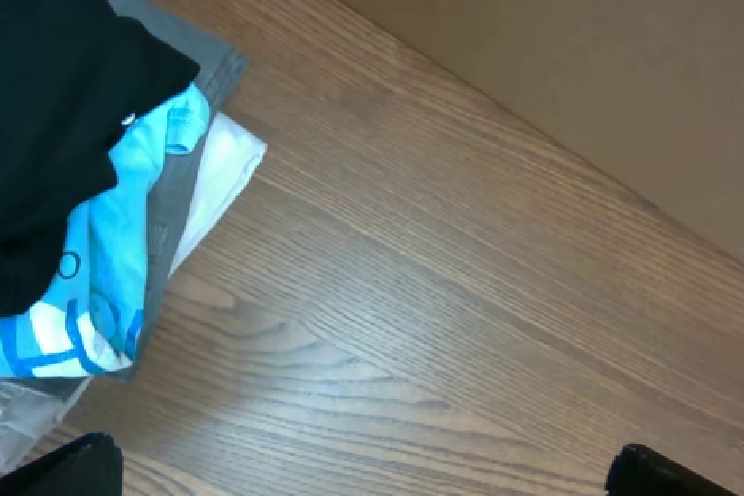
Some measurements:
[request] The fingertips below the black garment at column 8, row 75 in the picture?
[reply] yes
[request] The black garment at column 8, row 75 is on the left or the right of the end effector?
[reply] left
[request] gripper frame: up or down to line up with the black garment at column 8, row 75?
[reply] up
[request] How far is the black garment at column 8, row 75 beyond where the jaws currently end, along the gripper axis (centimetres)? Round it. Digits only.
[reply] 17
